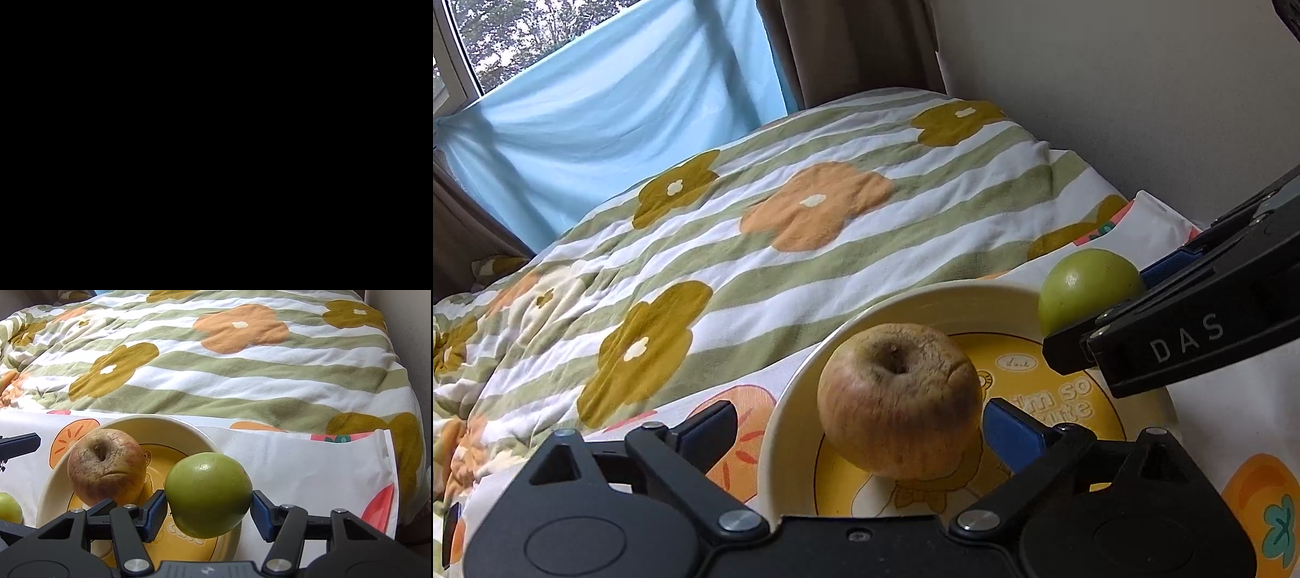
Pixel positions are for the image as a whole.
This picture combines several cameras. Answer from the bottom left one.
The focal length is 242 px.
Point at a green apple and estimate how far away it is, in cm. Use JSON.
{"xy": [208, 494], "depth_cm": 12.0}
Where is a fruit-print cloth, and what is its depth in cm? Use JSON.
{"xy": [300, 452], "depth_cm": 22.3}
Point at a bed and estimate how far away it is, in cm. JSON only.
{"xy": [219, 362], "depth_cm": 59.3}
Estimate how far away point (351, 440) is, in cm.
21.2
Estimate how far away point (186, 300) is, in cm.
82.8
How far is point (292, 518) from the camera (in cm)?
8.7
